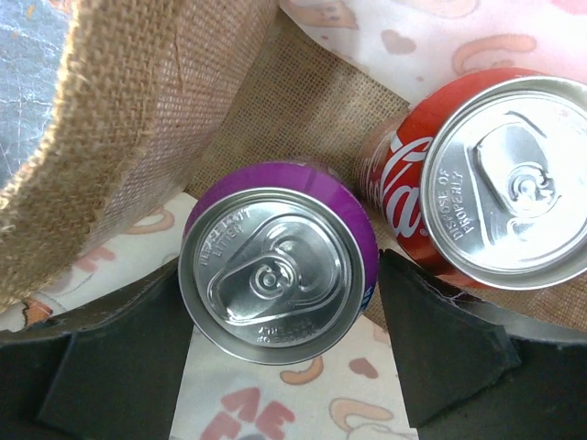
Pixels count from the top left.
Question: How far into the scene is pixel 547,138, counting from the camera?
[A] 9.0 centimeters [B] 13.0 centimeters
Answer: [A] 9.0 centimeters

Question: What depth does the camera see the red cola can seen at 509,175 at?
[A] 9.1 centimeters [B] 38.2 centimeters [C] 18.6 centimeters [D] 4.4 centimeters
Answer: [A] 9.1 centimeters

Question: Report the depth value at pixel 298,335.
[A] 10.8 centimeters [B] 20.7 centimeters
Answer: [A] 10.8 centimeters

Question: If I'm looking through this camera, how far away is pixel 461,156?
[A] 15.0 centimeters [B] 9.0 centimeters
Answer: [B] 9.0 centimeters

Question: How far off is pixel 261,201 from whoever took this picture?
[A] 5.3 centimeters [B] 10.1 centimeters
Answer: [B] 10.1 centimeters

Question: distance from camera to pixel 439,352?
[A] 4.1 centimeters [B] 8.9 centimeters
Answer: [B] 8.9 centimeters

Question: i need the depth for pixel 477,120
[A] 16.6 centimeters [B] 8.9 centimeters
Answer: [B] 8.9 centimeters

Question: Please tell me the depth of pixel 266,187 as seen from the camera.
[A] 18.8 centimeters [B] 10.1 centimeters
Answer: [B] 10.1 centimeters

